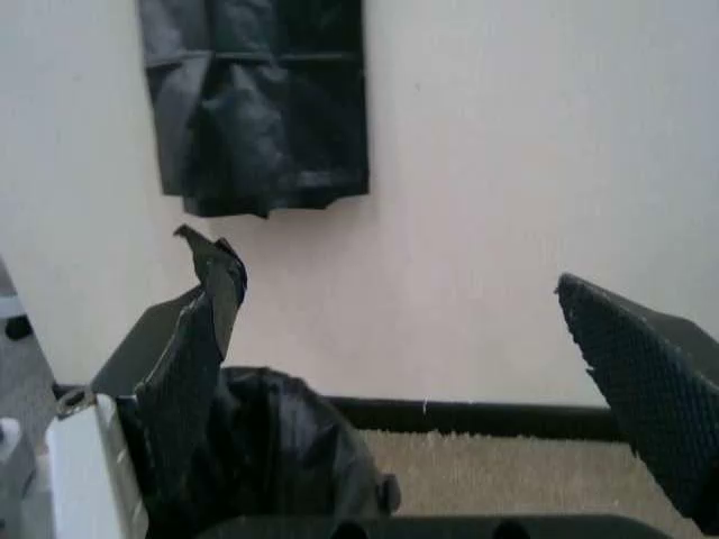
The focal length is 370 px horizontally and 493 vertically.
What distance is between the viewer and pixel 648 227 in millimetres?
470

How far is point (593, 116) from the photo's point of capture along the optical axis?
0.44 meters

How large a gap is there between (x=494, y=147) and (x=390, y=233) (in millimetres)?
165

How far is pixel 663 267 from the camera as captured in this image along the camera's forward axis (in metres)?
0.48

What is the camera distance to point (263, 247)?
58.7cm

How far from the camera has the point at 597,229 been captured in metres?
0.48

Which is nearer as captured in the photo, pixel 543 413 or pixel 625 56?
pixel 625 56

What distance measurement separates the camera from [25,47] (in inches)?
20.63

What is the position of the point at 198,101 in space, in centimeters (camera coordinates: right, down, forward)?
(-18.4, -14.9, 42.6)

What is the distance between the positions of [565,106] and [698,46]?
135 millimetres

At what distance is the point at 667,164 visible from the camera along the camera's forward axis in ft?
1.45

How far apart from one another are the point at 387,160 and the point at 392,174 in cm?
1.7

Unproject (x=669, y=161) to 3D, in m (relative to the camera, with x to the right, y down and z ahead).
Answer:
(0.388, -0.101, 0.440)

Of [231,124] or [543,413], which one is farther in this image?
[543,413]

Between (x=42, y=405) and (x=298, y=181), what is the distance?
2.399 ft

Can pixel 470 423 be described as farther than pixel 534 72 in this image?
Yes

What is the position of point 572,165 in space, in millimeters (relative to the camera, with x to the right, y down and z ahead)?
(280, -101, 460)

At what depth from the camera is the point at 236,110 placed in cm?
43.1

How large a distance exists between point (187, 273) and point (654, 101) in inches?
27.30

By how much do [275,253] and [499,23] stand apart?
15.44 inches

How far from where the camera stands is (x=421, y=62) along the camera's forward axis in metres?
0.45
